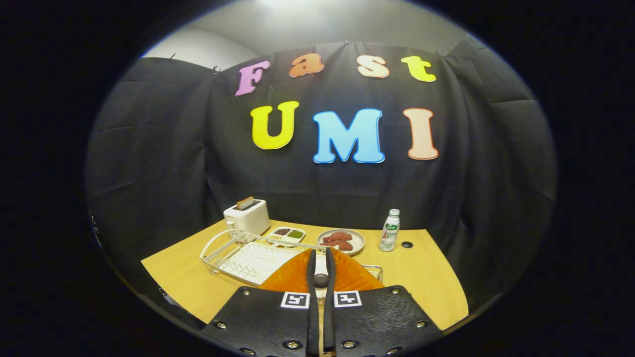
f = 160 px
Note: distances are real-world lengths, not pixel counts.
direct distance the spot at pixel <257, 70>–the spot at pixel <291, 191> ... 967 mm
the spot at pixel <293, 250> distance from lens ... 581 mm
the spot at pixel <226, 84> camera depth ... 784 mm
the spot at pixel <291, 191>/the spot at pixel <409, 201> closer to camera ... The spot at pixel <409, 201>
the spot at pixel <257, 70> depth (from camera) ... 751 mm
